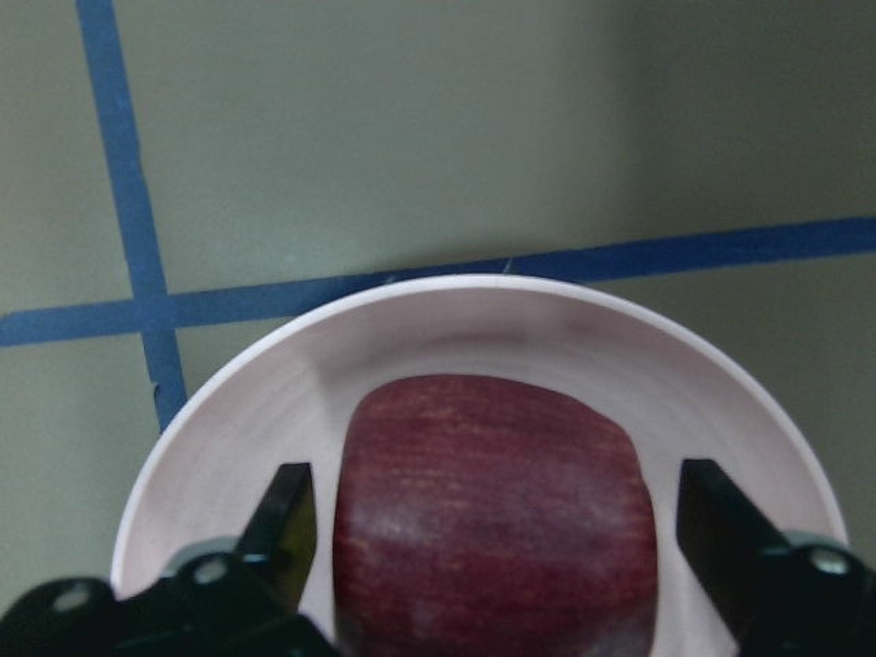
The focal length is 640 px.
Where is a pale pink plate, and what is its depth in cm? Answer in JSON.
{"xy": [278, 404], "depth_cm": 17.0}
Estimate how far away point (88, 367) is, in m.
0.187
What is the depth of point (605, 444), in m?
0.130
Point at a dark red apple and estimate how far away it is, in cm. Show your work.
Pixel: (494, 516)
Opposite edges: (336, 516), (652, 516)
Apparent size = 652 − 336 = 316 px
Actual size ≈ 5.9 cm
Depth = focal length × actual size ÷ apparent size = 640 × 5.9 ÷ 316 = 11.9 cm
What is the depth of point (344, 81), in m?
0.170
